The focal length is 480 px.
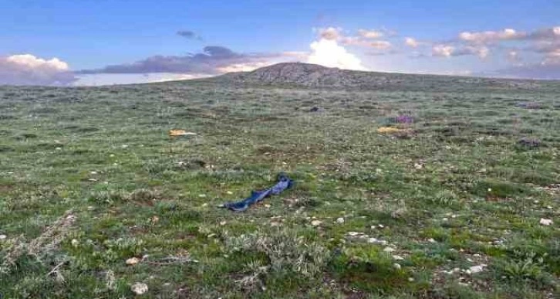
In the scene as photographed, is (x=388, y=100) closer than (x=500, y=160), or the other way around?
(x=500, y=160)

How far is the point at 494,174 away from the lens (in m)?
16.2

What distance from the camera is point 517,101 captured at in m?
54.7

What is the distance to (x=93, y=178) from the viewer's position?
15688mm

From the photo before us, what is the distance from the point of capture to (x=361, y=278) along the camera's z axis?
26.2ft

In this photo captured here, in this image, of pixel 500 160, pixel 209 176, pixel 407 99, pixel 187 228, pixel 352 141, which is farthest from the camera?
pixel 407 99

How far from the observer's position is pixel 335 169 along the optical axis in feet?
55.9

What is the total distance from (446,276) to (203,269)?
13.6ft

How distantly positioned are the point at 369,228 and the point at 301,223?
1.53 metres

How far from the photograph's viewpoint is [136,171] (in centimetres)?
1672

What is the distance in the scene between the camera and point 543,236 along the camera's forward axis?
395 inches

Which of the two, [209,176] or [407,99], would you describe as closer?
[209,176]

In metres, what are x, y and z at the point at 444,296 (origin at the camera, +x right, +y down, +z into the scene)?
(2.56, 2.28, 7.41)

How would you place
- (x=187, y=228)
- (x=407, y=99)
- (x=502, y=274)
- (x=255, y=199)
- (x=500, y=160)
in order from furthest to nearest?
(x=407, y=99)
(x=500, y=160)
(x=255, y=199)
(x=187, y=228)
(x=502, y=274)

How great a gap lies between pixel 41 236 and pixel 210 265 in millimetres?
3487

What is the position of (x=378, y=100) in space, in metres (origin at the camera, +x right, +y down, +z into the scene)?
(12.10, -5.98, 58.62)

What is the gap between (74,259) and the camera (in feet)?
27.6

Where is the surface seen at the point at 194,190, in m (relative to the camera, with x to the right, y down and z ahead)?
(-2.50, 1.20, 13.98)

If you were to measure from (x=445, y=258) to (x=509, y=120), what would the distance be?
26.9m

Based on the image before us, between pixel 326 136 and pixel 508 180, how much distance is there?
459 inches

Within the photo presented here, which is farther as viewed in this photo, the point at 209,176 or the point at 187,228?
the point at 209,176

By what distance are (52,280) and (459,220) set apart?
28.3 ft

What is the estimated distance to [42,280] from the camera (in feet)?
24.9
